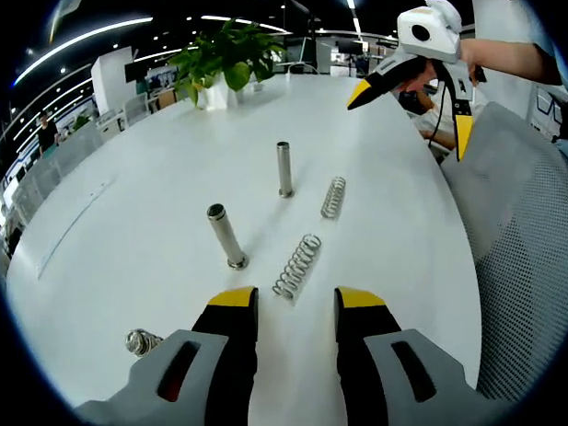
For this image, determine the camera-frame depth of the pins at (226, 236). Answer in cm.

12.0 cm

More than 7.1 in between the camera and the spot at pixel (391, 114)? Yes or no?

yes

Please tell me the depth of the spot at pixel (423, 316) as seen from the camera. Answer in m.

0.100 m

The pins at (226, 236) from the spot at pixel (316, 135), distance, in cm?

26.4 cm

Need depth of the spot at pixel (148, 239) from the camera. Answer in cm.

17.1 cm

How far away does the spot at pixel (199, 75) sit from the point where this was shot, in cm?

42.3 cm

